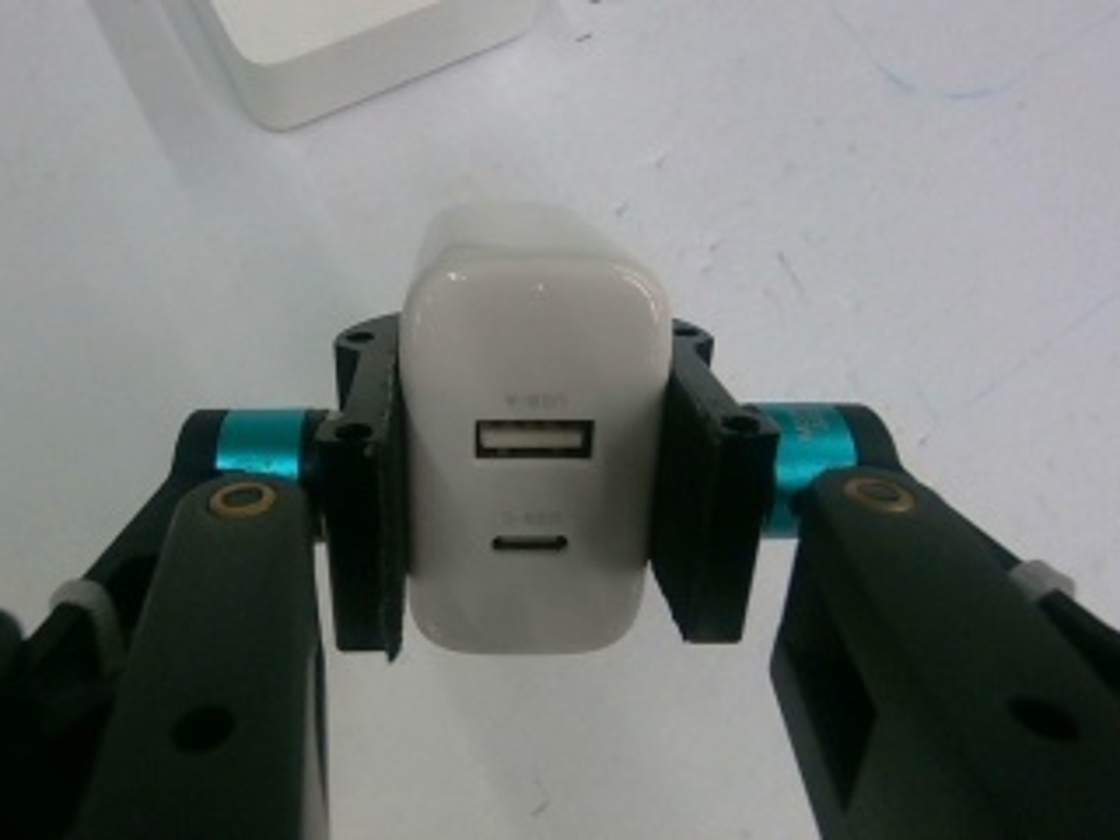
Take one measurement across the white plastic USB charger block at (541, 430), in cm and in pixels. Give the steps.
Physical span ≈ 3.1 cm
Edge pixels: (411, 430), (656, 430)
Span in the image = 656 − 411 = 245 px
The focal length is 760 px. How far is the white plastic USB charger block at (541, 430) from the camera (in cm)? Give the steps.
Depth = focal length × physical span ÷ span in the image = 760 × 3.1 ÷ 245 = 9.6 cm
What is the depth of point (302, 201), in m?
0.20
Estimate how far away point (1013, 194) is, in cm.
22.9
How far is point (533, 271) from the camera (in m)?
0.09
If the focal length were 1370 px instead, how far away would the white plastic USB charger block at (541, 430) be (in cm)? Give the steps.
Depth = focal length × physical span ÷ span in the image = 1370 × 3.1 ÷ 245 = 17.3 cm
